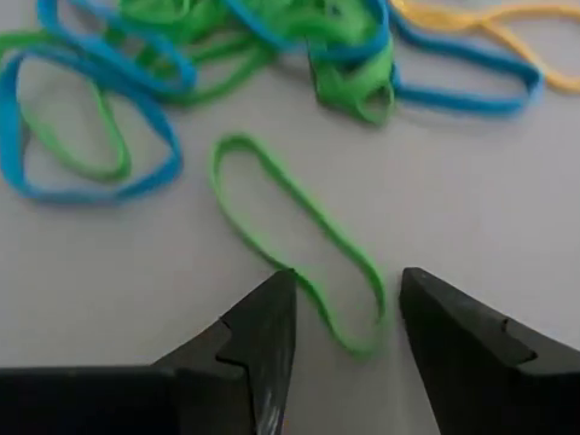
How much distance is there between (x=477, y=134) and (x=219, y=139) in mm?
78

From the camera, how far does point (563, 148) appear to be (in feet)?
0.348

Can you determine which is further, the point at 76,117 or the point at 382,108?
the point at 76,117

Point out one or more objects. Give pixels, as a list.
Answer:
- lone green rubber band (302, 251)

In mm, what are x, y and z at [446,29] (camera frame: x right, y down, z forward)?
(49, -59, 120)

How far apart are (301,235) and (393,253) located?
0.026 metres

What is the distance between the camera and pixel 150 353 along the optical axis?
110mm

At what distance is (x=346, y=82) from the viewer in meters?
0.111

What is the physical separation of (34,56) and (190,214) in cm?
8.9

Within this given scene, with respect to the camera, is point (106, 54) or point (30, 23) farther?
point (30, 23)

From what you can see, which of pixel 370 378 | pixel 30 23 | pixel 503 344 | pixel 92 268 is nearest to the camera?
pixel 503 344

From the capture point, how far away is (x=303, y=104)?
4.84 inches

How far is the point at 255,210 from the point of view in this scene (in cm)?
11.7

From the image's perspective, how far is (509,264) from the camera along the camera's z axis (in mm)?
101

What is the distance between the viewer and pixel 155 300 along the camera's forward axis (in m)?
0.114

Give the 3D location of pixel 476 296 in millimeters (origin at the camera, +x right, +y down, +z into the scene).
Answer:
(49, 21, 100)

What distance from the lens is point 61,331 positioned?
4.59 inches

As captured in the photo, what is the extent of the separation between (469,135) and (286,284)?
0.224ft
